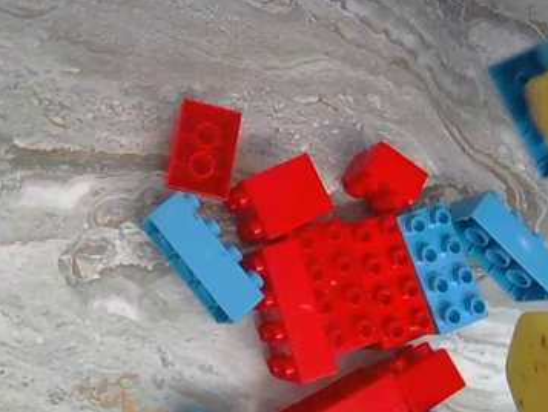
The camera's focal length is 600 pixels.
length the red lego at column 204, row 140 please -> around 0.046 m
check: width of the red lego at column 204, row 140 < 0.08 m? Yes or no? -> yes
What's the z-distance of the blue brick at column 188, row 240 from the camera? -> around 0.280 m
